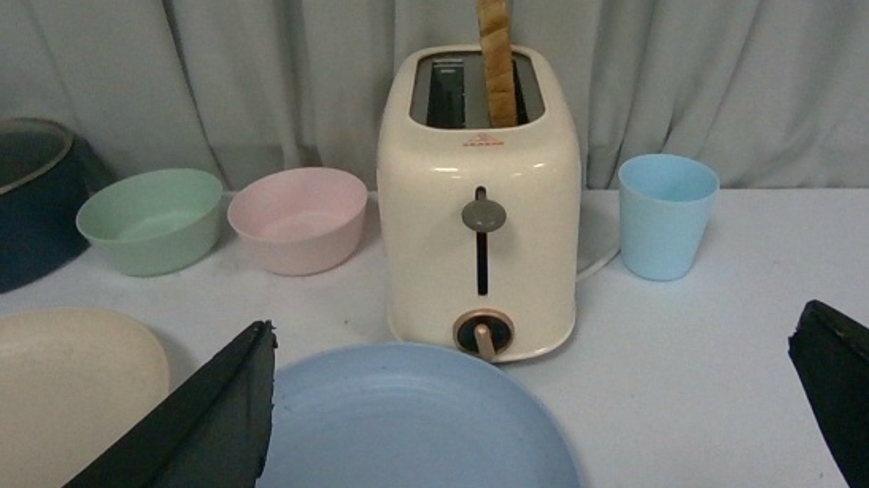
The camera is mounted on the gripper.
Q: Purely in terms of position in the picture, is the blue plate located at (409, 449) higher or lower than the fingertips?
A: lower
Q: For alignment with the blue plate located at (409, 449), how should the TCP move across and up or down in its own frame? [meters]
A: left 0.037 meters and down 0.255 meters
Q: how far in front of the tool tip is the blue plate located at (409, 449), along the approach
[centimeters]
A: 16.9 centimeters
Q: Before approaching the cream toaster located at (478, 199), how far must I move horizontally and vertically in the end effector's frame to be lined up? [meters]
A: right 0.004 meters and down 0.115 meters
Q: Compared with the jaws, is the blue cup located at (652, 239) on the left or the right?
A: right
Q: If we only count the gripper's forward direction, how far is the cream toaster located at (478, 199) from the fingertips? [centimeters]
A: 22.6 centimeters
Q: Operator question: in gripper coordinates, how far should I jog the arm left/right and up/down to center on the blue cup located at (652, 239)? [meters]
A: right 0.142 meters and down 0.213 meters
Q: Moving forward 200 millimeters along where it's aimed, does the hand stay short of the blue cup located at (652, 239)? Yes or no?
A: yes
